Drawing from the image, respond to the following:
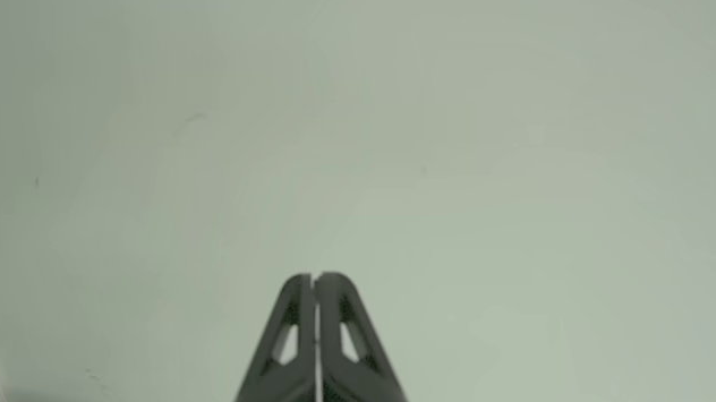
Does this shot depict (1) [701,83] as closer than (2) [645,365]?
Yes

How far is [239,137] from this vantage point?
1.875ft

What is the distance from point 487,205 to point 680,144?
20.4 centimetres

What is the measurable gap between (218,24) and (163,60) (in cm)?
6.4

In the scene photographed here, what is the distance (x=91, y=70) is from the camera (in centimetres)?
53.3

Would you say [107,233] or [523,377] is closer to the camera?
[107,233]

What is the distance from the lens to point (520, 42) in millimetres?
557

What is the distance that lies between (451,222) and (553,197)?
11.2 centimetres

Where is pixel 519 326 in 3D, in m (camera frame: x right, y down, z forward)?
(0.200, 0.158, 0.700)

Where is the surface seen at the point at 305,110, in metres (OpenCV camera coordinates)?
(-0.054, -0.091, 0.566)

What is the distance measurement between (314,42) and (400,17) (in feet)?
0.273

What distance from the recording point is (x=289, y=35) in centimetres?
53.5

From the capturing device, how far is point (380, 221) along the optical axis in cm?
62.5

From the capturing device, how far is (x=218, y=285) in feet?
2.113

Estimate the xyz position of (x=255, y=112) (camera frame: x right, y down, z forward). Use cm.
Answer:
(-10.4, -8.9, 56.3)

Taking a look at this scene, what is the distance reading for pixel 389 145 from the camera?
589mm

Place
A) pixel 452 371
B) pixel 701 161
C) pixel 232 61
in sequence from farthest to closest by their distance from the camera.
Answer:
pixel 452 371 > pixel 701 161 > pixel 232 61

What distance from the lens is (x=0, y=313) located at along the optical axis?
2.103 ft

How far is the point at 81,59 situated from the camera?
527 mm

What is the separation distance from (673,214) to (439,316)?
28.3cm

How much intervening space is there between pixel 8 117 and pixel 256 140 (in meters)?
0.258

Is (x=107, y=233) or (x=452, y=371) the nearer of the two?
(x=107, y=233)

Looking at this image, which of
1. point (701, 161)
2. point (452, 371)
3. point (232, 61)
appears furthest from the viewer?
point (452, 371)
